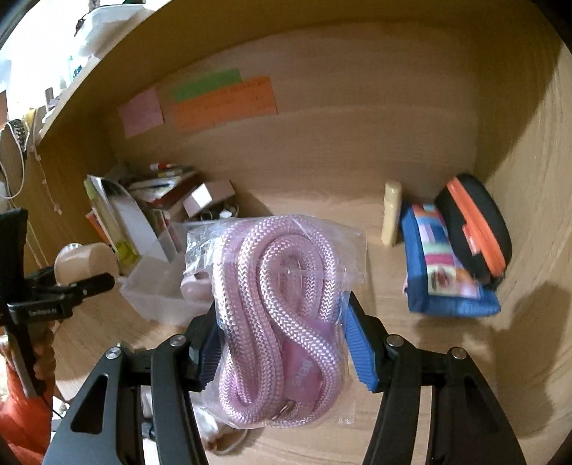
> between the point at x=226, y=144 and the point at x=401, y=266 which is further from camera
the point at x=226, y=144
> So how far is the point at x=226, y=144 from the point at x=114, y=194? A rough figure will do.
about 24 centimetres
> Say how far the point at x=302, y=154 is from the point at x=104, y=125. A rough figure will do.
about 53 centimetres
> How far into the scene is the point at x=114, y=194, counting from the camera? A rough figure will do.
about 35 centimetres
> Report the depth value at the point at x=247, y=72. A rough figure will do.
about 29 centimetres
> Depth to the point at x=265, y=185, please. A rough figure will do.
about 40 centimetres
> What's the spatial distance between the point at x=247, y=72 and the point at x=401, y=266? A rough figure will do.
about 38 centimetres
